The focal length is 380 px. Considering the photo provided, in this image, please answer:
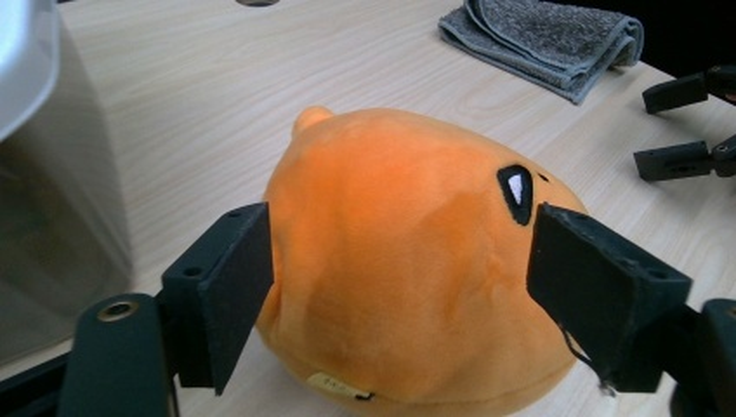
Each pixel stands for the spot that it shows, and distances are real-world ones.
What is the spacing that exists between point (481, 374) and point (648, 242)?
20.0 cm

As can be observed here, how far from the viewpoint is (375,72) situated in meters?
0.333

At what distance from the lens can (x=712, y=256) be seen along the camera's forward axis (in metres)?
0.241

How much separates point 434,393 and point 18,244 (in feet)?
0.489

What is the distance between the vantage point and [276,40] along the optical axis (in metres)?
0.350

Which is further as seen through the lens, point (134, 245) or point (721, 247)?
point (721, 247)

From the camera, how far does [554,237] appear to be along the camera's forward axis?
0.287ft

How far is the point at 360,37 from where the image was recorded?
36.7cm

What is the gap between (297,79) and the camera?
31.8 centimetres

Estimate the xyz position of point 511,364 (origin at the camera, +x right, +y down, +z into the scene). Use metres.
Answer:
(0.045, 0.049, 0.119)

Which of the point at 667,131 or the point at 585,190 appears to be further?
the point at 667,131

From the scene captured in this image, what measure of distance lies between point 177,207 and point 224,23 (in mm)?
224

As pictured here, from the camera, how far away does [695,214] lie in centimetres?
26.2

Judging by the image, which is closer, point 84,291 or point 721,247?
point 84,291

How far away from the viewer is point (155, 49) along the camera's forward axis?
32.7 cm

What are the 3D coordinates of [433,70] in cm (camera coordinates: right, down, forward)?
(5.9, -12.7, 34.4)

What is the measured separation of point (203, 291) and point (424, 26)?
395 millimetres
